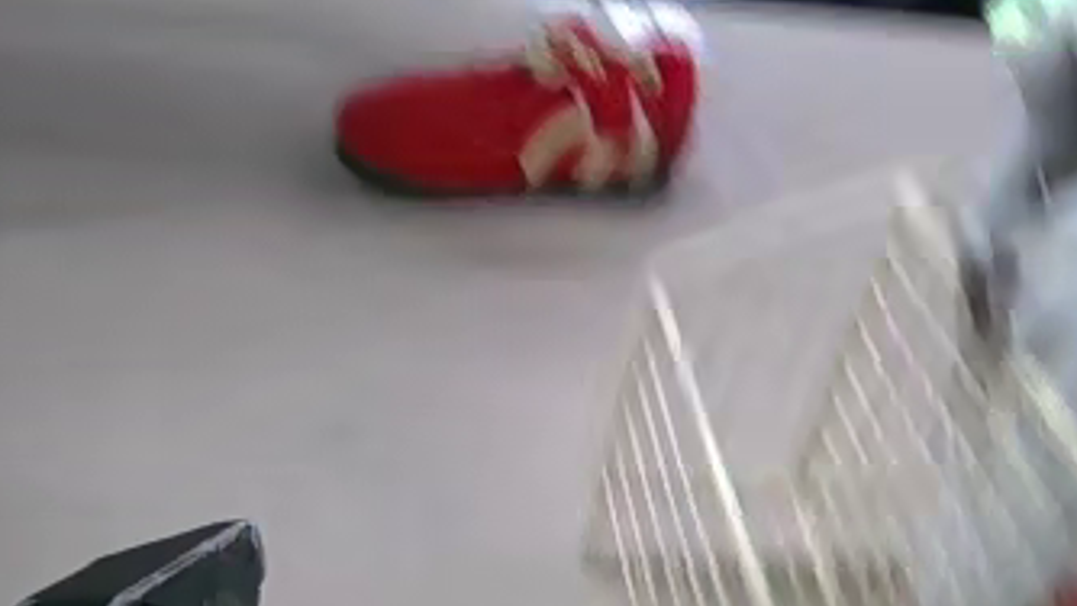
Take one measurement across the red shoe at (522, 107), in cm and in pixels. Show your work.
Actual span: about 14.4 cm
Opposite edges: (343, 107), (691, 107)
Span in the image = 691 - 343 = 348 px
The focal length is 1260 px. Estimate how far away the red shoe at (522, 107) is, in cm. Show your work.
Distance from the camera = focal length * actual span / span in the image = 1260 * 14.4 / 348 = 52.1 cm
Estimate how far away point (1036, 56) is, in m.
0.28
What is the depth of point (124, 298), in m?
0.43
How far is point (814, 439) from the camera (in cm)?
38.2
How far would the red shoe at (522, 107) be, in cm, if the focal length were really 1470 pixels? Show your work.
Distance from the camera = focal length * actual span / span in the image = 1470 * 14.4 / 348 = 60.8 cm
